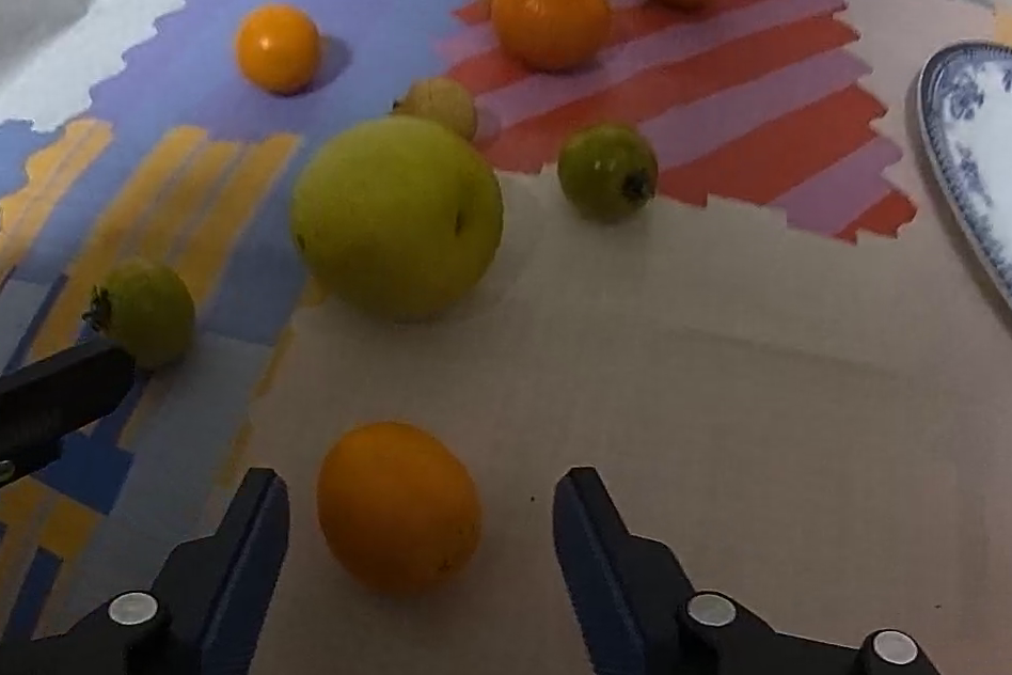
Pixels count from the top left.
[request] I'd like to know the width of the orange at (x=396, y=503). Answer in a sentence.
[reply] The orange at (x=396, y=503) has a width of 1.2 inches.
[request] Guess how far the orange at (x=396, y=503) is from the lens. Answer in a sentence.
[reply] The depth of the orange at (x=396, y=503) is 4.6 inches.
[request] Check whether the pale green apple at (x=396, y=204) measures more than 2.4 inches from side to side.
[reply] No
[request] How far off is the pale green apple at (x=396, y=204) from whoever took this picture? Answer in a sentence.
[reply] Seen from the camera, the pale green apple at (x=396, y=204) lies at a depth of 5.4 inches.
